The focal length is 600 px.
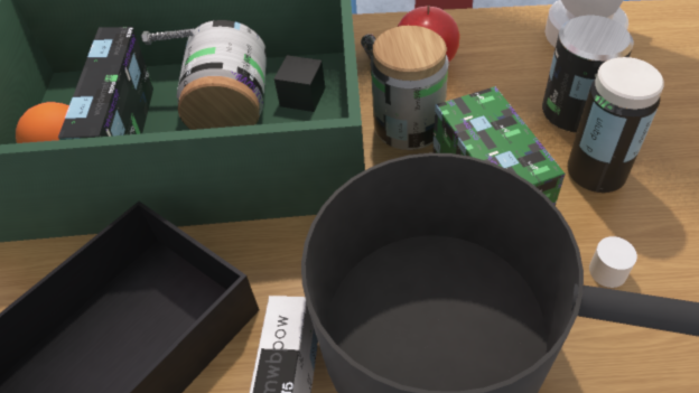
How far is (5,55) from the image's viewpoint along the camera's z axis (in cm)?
66.6

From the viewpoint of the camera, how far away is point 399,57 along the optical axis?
1.883 ft

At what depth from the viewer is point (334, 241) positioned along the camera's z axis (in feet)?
1.66

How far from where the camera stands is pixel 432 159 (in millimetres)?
495

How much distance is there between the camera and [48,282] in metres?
0.52

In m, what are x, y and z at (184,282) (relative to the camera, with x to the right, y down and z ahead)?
(-0.148, 0.077, 0.567)

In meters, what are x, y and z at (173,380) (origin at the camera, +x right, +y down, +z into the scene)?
(-0.134, 0.141, 0.486)

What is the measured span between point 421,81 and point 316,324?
0.896 ft

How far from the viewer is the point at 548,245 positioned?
0.48 meters

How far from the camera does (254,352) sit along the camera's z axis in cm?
52.3

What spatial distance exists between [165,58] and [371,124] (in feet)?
0.91

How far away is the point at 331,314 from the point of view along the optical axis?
53.4 cm

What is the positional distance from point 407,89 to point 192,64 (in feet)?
0.74

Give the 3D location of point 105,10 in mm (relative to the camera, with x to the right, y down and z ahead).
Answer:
(-275, -211, 700)

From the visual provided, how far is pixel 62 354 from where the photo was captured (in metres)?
0.53
